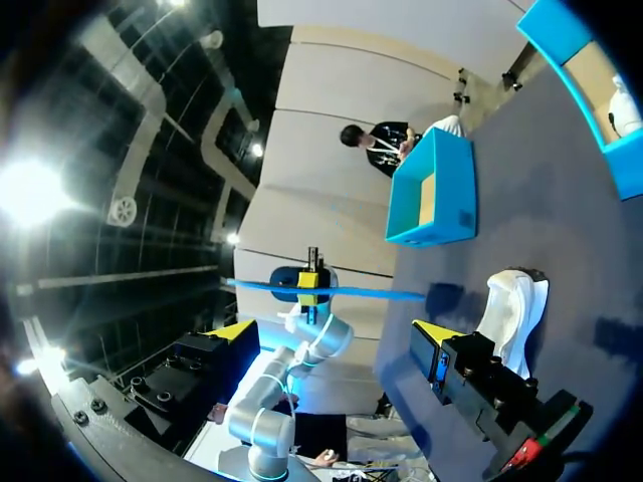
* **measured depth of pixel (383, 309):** 6.2 feet
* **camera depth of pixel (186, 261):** 14.2 feet
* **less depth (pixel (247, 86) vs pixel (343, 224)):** pixel (343, 224)
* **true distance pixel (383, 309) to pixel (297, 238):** 3.3 feet
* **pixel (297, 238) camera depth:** 6.0 feet
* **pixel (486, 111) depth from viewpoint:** 3.9 feet
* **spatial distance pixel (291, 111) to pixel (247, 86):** 12.1 feet
